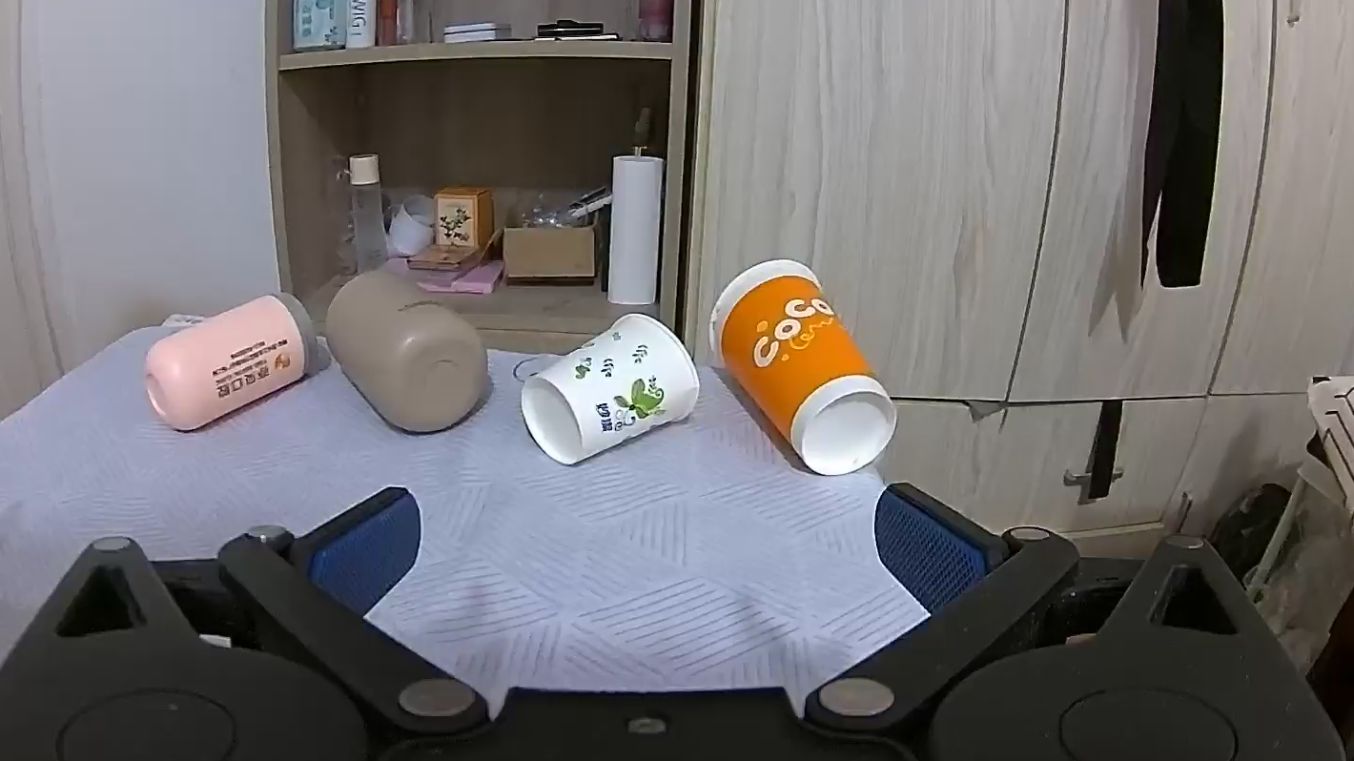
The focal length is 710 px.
(1) Is a finger opening of 3 centimetres too small for the orange paper cup? Reply YES or NO.
Solution: YES
(2) If you start at the orange paper cup and move toward the pale blue-grey quilted cloth at pixel [687, 560] in the picture, do you go down or up?
Solution: down
